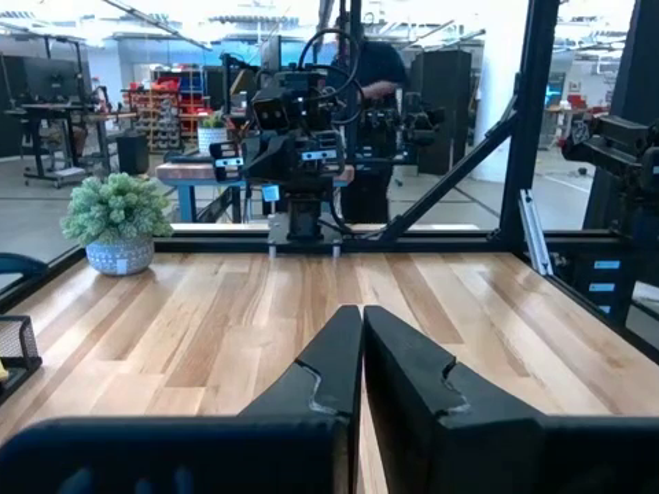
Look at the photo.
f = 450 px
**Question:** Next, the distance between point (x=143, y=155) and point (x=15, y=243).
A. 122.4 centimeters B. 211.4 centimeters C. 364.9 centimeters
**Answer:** B.

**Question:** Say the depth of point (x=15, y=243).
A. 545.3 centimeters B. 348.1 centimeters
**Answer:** B.

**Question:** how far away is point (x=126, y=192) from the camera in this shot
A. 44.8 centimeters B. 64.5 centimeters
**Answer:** B.

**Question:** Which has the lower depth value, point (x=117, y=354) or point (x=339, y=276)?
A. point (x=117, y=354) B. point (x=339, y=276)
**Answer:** A.

